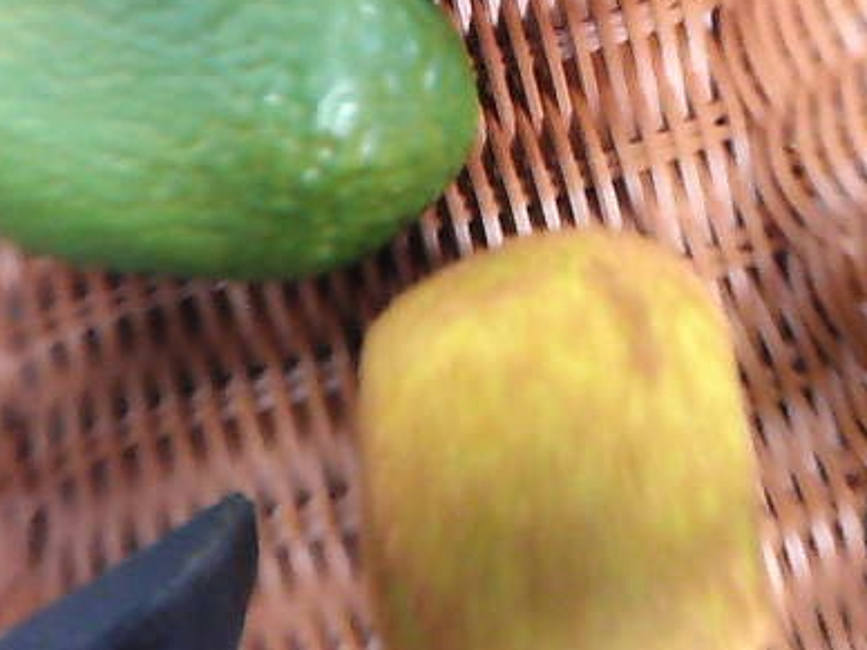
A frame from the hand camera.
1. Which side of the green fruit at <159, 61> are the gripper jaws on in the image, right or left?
Right.
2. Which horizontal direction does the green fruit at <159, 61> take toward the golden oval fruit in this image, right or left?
Right.
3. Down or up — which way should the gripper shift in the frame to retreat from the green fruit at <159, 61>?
Down.
